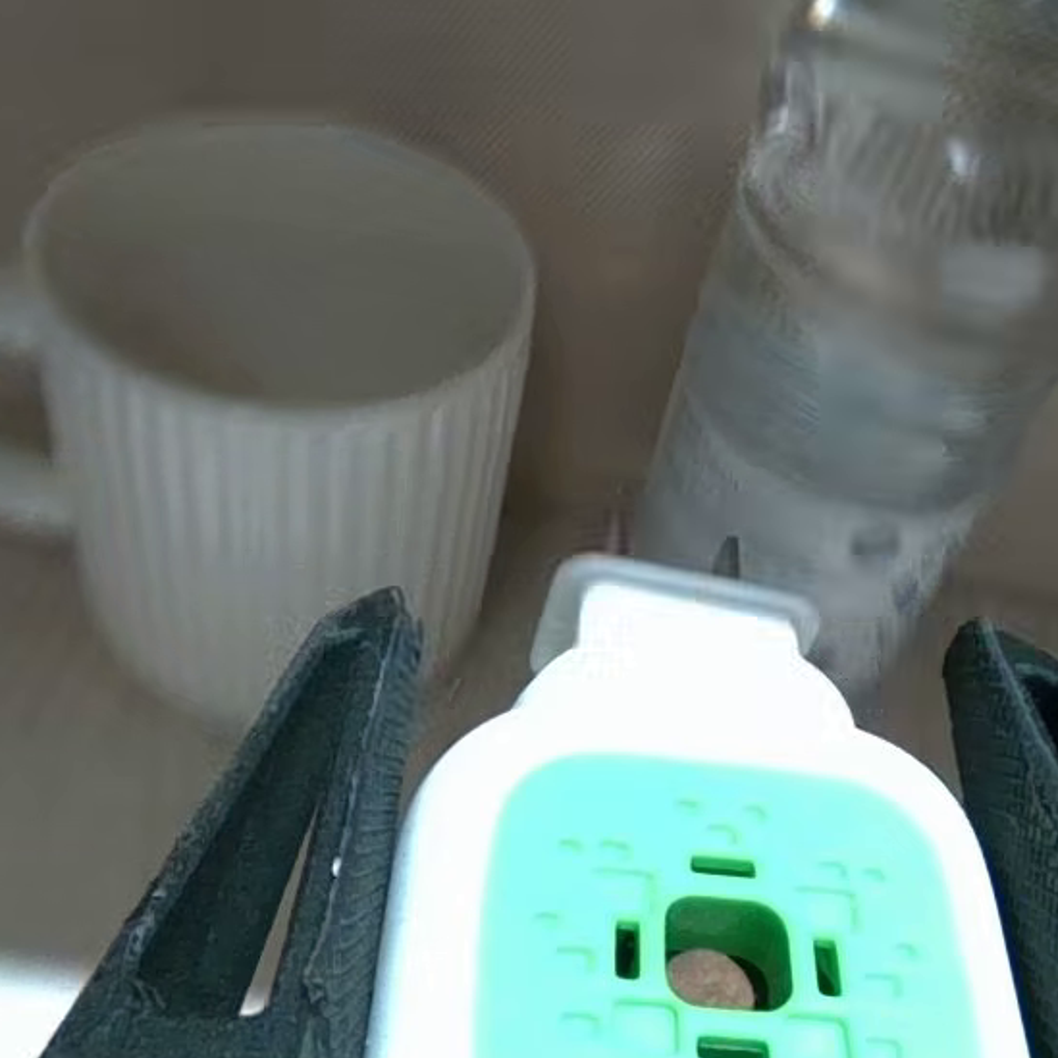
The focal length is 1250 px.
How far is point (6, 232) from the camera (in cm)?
26.9
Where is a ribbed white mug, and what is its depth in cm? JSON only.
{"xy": [268, 295], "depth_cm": 26.8}
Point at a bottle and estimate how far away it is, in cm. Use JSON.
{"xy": [970, 147], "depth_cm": 18.0}
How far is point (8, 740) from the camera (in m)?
0.283
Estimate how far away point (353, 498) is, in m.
0.231
